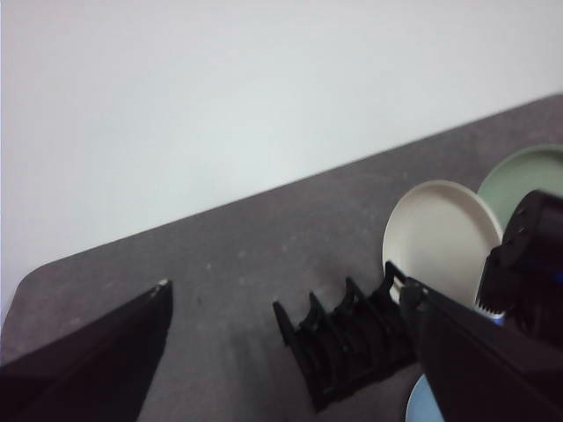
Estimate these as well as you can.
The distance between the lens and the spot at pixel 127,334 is 3.9 in.
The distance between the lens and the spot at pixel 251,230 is 31.6 in.
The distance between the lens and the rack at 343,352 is 20.2 in.
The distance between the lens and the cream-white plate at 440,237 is 20.6 in.
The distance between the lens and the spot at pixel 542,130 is 35.5 in.
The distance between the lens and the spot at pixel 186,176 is 33.2 in.
